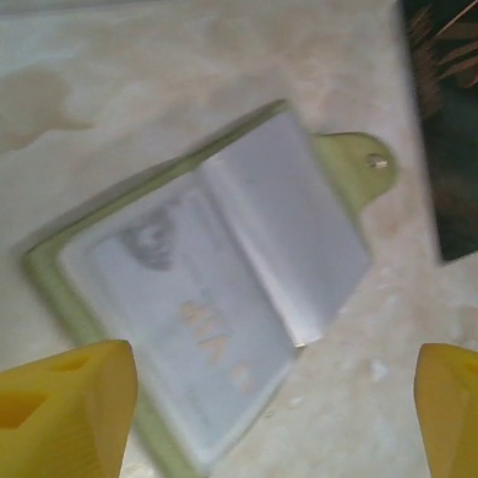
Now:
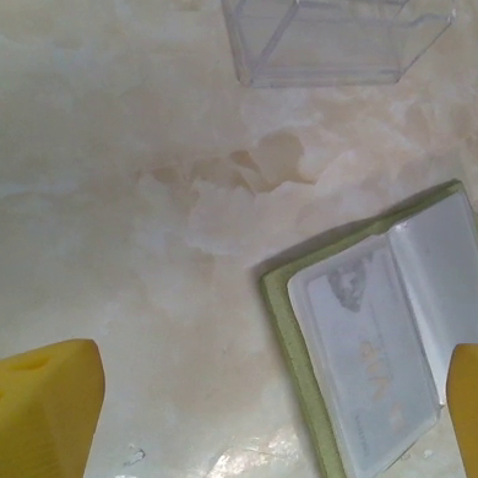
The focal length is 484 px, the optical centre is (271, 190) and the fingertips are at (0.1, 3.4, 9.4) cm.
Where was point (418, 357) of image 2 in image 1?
[261, 303]
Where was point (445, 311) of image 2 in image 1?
[286, 245]
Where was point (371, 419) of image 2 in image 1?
[210, 389]
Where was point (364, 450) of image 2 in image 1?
[206, 425]
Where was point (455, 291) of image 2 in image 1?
[294, 220]
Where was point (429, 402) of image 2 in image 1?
[282, 349]
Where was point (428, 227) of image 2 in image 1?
[248, 155]
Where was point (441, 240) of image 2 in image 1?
[269, 167]
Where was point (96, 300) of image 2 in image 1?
out of view
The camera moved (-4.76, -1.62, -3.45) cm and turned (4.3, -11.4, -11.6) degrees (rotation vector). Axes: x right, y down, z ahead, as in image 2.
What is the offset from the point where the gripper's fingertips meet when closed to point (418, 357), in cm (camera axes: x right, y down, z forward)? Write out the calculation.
In image 1: (261, 303)
Lens distortion: small
Corrected for the turn = (261, 303) rotated by (-4.3, 11.4, 11.6) degrees = (331, 349)
Disparity in x = 331 - 418 = -87 px
Pixels from centre = 331 - 271 = 60 px
Depth = (focal length * move right - pixels from centre * move ahead) / disparity = (484 * (-4.76) - 60 * (-3.45)) / (-87) = (-2303.84 - (-207)) / (-87) = -2096.84 / (-87) = 24.1 cm
Right of the camera = (x - centre x) * depth / focal length = (418 - 271) * 24.1 / 484 = 7.3 cm
Down from the camera = (y - centre y) * depth / focal length = (357 - 190) * 24.1 / 484 = 8.3 cm
From the fingertips = (right, down, depth) - fingertips = (7.3, 8.3, 24.1) - (0.1, 3.4, 9.4) = (7.2, 4.9, 14.7) cm
Between the fingers? no
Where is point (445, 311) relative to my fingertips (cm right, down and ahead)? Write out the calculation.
In image 1: (286, 245)
Lens distortion: small
Corrected for the turn = (286, 245) rotated by (-4.3, 11.4, 11.6) degrees = (369, 296)
Disparity in x = 369 - 445 = -76 px
Pixels from centre = 369 - 271 = 98 px
Depth = (focal length * move right - pixels from centre * move ahead) / disparity = (484 * (-4.76) - 98 * (-3.45)) / (-76) = (-2303.84 - (-338.1)) / (-76) = -1965.74 / (-76) = 25.9 cm
Right of the camera = (x - centre x) * depth / focal length = (445 - 271) * 25.9 / 484 = 9.3 cm
Down from the camera = (y - centre y) * depth / focal length = (311 - 190) * 25.9 / 484 = 6.5 cm
From the fingertips = (right, down, depth) - fingertips = (9.3, 6.5, 25.9) - (0.1, 3.4, 9.4) = (9.2, 3.1, 16.5) cm
Between the fingers? no
